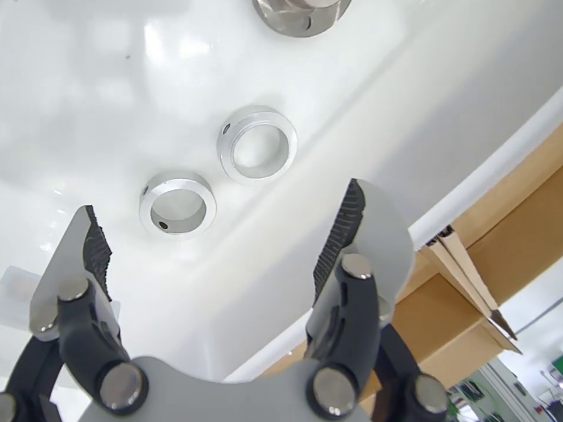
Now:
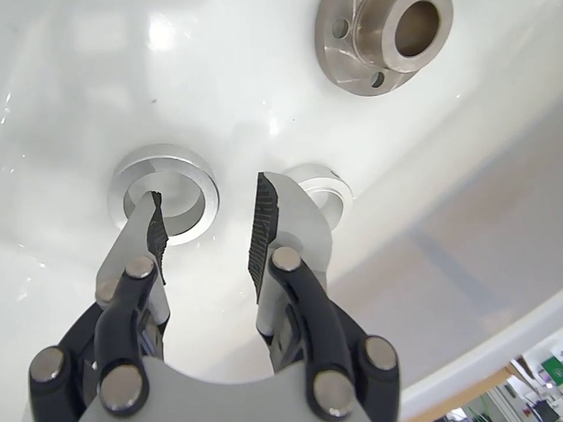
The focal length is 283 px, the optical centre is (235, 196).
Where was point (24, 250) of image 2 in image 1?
[17, 189]
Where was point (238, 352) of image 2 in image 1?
[222, 311]
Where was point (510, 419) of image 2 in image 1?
[521, 417]
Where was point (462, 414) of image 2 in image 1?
[474, 417]
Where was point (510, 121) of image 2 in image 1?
[446, 69]
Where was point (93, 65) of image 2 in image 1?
[71, 14]
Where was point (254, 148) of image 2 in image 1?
[211, 90]
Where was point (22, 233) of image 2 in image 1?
[15, 171]
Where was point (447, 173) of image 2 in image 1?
[395, 120]
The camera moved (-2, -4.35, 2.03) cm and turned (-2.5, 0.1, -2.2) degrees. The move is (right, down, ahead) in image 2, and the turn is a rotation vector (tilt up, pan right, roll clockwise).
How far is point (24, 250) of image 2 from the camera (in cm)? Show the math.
Match in image 1: (17, 189)
Lens distortion: small
Corrected for the turn = (17, 189) rotated by (2.5, -0.1, 2.2) degrees = (16, 168)
Shift in y = 168 - 250 = -82 px
Pixels from centre = 168 - 196 = -28 px
Depth = (focal length * move down - pixels from centre * move ahead) / shift = (283 * (-4.35) - (-28) * 2.03) / (-82) = (-1231.05 - (-56.84)) / (-82) = -1174.21 / (-82) = 14.3 cm
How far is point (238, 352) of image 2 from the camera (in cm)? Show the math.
Match in image 1: (222, 311)
Lens distortion: small
Corrected for the turn = (222, 311) rotated by (2.5, -0.1, 2.2) degrees = (218, 296)
Shift in y = 296 - 352 = -56 px
Pixels from centre = 296 - 196 = 100 px
Depth = (focal length * move down - pixels from centre * move ahead) / shift = (283 * (-4.35) - 100 * 2.03) / (-56) = (-1231.05 - 203) / (-56) = -1434.05 / (-56) = 25.6 cm
